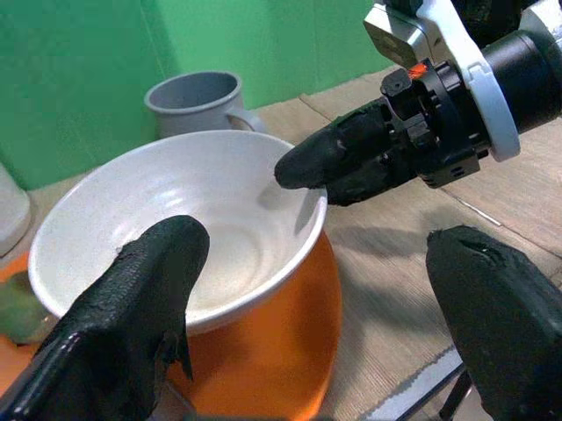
<question>distance camera the spot at pixel (128,202)
[1] 0.24 m
[2] 0.17 m</question>
<answer>1</answer>
<question>Tell me how far into the scene the spot at pixel (538,210) sits, measured from the camera.
[1] 0.27 m
[2] 0.17 m</question>
<answer>1</answer>
<question>which is nearer, the spot at pixel (505,68) or the spot at pixel (473,324)
[1] the spot at pixel (505,68)
[2] the spot at pixel (473,324)</question>
<answer>2</answer>
<question>Say whether the spot at pixel (525,334) is located less than 0.08 m from the camera that shot this.
[1] No
[2] Yes</question>
<answer>2</answer>
<question>Which of these is closer to the viewer: the spot at pixel (349,225) or the spot at pixel (447,230)?
[1] the spot at pixel (349,225)
[2] the spot at pixel (447,230)</question>
<answer>2</answer>
